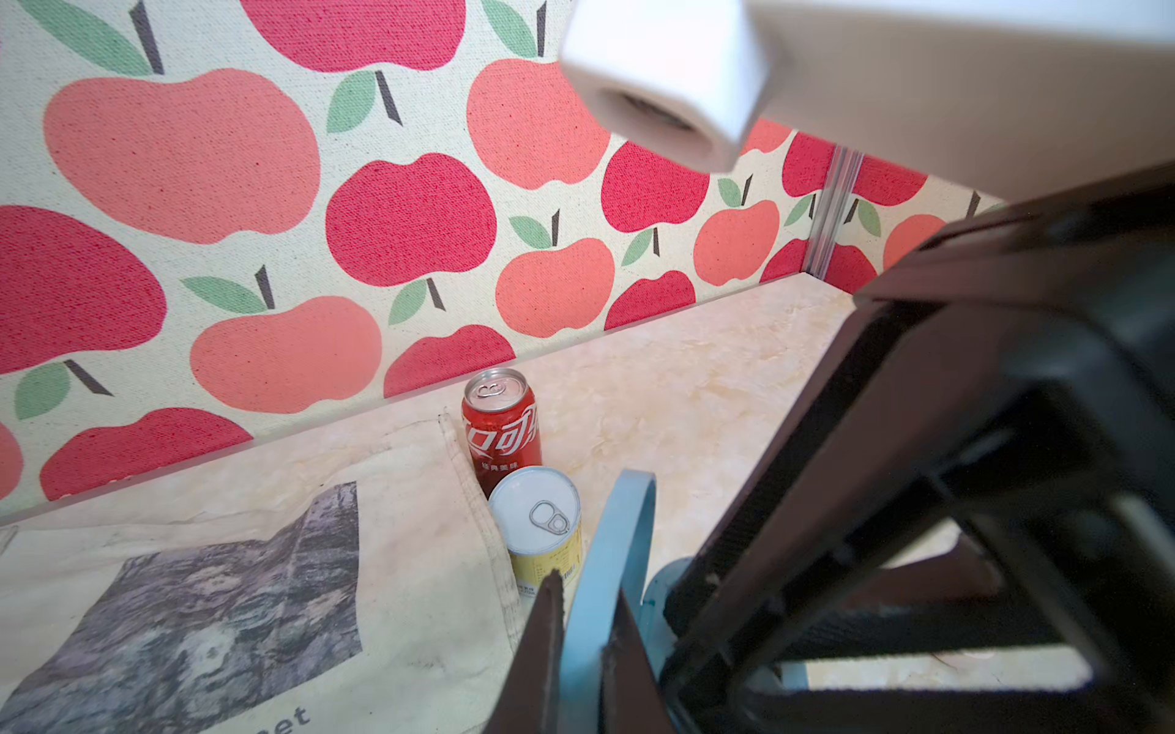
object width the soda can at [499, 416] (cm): 5.9
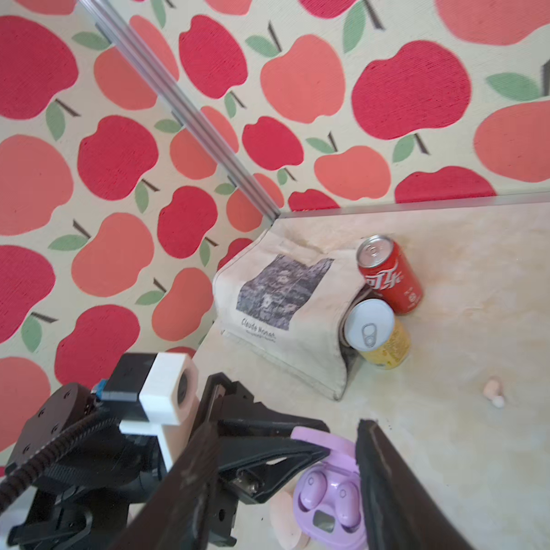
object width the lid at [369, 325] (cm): 6.6
